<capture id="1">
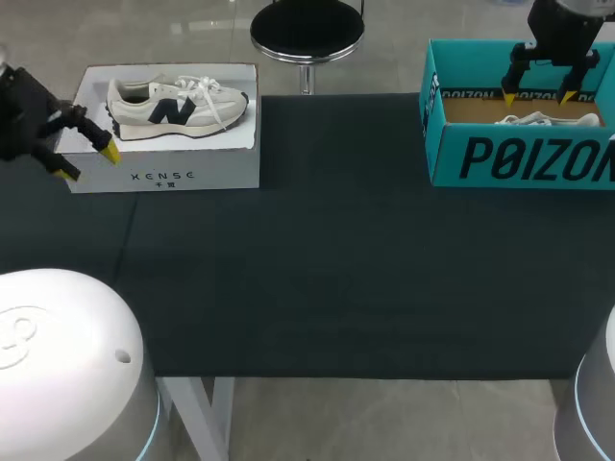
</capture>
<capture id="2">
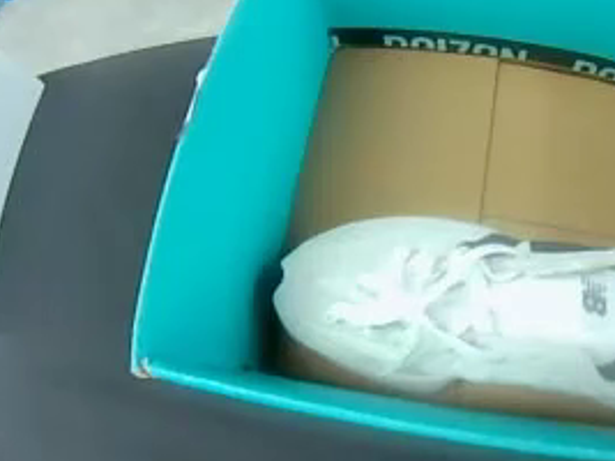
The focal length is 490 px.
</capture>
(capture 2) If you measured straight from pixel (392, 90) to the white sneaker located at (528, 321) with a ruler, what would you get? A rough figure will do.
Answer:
~0.23 metres
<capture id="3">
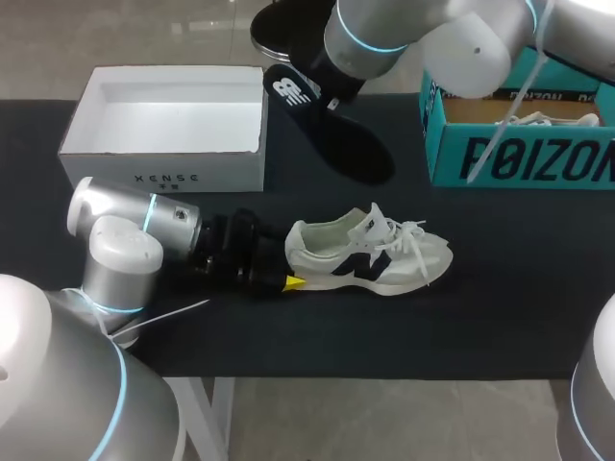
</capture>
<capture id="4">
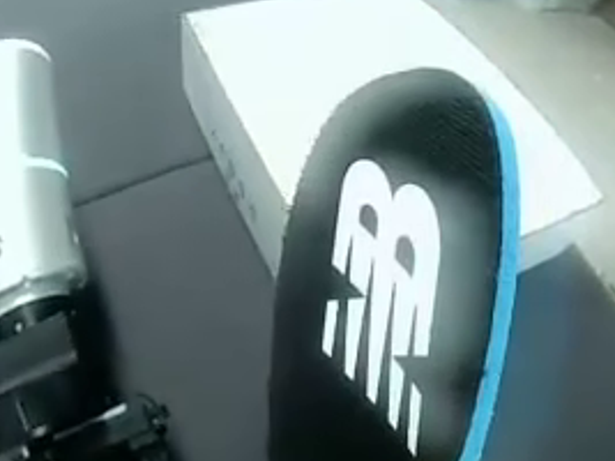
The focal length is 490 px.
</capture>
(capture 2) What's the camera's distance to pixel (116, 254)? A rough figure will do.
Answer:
About 0.41 metres from the camera.
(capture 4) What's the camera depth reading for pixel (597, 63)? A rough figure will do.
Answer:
Roughly 2.30 metres.
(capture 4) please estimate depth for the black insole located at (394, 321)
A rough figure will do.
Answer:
0.12 metres from the camera.
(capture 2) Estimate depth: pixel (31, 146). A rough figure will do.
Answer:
It's 0.50 metres away.
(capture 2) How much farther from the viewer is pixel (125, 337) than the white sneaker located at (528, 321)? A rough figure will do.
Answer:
by 0.18 metres
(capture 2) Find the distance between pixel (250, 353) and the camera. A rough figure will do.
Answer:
Approximately 0.31 metres.
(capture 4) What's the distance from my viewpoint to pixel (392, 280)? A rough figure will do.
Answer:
I'd say 0.12 metres.
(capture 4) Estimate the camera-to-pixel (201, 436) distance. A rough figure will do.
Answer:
Its depth is about 0.34 metres.
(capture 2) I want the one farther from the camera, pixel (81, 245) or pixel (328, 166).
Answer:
The more distant is pixel (81, 245).
